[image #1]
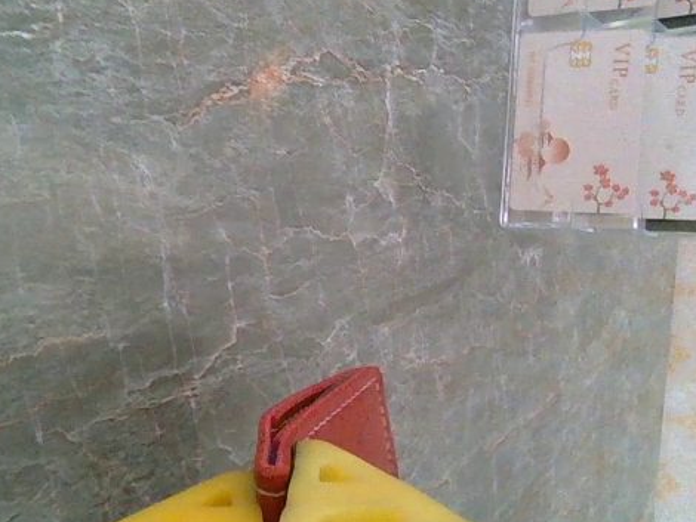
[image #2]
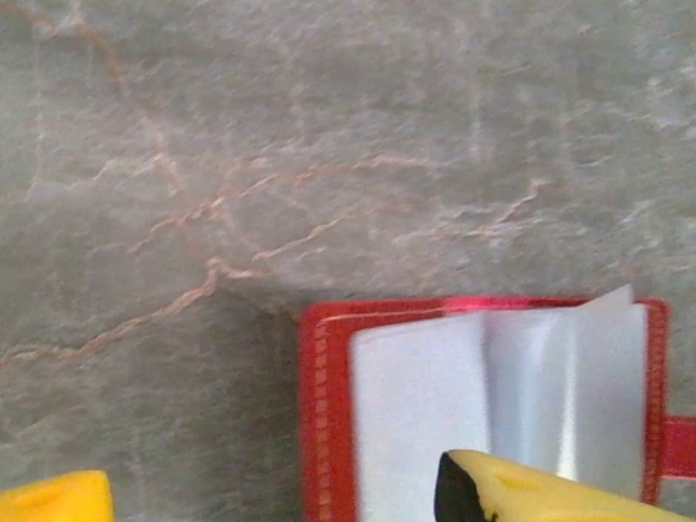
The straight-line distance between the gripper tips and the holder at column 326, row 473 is 59 mm.
